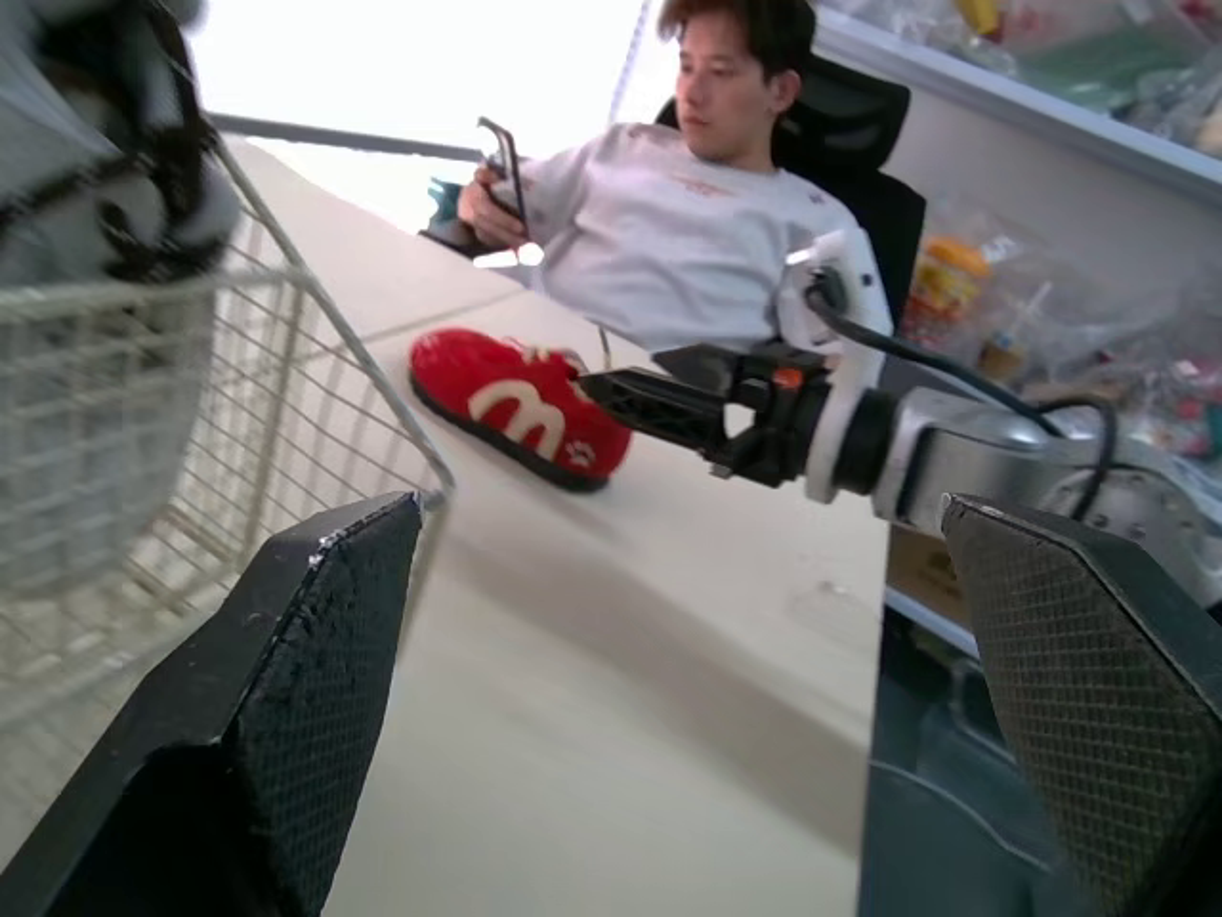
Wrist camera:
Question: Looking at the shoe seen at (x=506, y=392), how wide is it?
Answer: The physical width of the shoe seen at (x=506, y=392) comes out to 65 mm.

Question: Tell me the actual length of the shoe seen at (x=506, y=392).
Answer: The true length of the shoe seen at (x=506, y=392), not its pixel size, is 151 mm.

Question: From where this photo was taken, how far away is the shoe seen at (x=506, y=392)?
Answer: The photo places the shoe seen at (x=506, y=392) at a depth of 450 mm.

